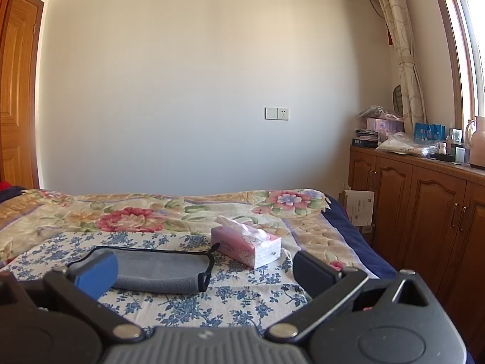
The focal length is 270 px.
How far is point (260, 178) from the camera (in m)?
1.939
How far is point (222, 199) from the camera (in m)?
1.144
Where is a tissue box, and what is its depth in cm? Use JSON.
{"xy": [254, 252], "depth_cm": 56.2}
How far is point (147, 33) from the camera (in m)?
1.739
